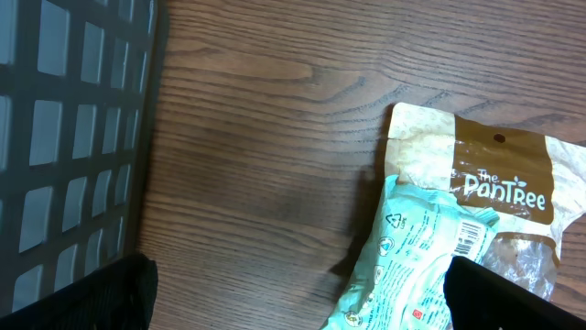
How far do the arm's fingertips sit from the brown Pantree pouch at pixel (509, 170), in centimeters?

17.8 cm

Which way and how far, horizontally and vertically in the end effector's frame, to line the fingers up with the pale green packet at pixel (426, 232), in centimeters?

right: 8.1 cm / down: 4.4 cm

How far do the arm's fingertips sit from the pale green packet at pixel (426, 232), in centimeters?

11.8 cm

